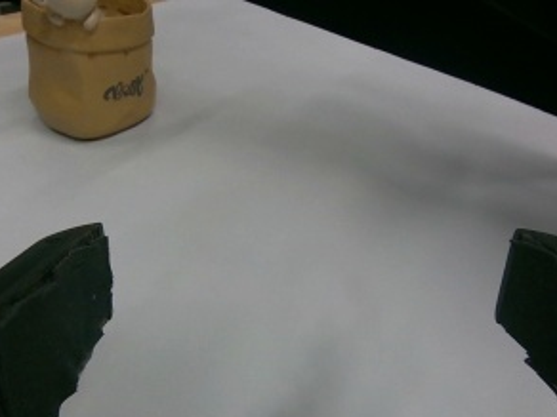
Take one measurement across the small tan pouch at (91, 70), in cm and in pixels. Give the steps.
Physical size ~ 7.6 cm
Endpoints: (29, 70), (151, 70)
Size in pixels = 151 - 29 = 122 px
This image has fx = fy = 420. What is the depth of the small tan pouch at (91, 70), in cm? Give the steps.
Distance from the camera = focal length * physical size / size in pixels = 420 * 7.6 / 122 = 26.2 cm
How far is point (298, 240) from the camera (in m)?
0.244
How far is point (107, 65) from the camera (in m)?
0.255
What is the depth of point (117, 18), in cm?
24.6
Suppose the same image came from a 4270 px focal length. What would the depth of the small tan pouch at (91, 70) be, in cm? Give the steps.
Distance from the camera = focal length * physical size / size in pixels = 4270 * 7.6 / 122 = 266.0 cm
